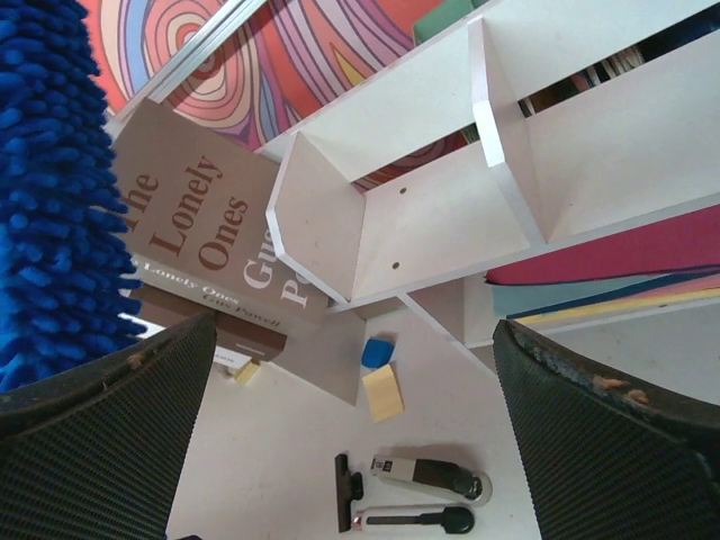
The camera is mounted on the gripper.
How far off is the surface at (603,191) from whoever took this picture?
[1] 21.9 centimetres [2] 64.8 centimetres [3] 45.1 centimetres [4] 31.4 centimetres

4

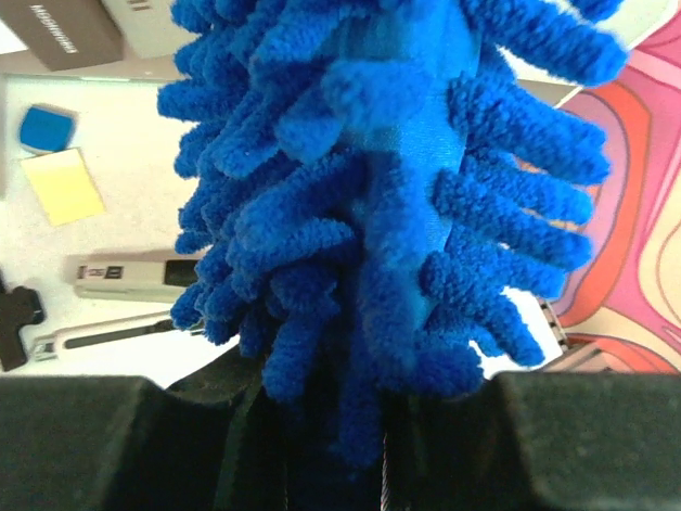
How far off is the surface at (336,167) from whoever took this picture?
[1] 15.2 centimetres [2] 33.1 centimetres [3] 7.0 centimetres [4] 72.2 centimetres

3

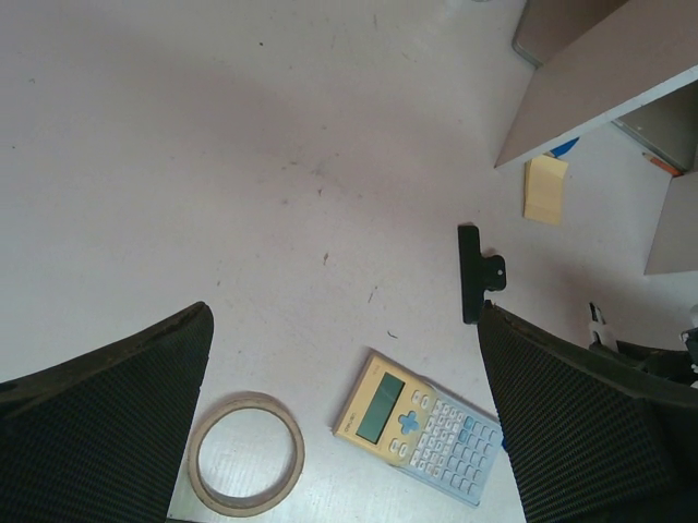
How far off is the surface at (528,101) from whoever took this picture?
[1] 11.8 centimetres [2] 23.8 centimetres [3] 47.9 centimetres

3

